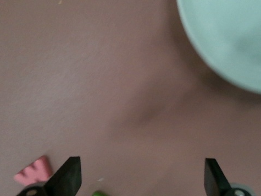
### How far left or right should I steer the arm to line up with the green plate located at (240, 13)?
8.9 centimetres right

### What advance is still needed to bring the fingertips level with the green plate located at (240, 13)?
~5.2 centimetres

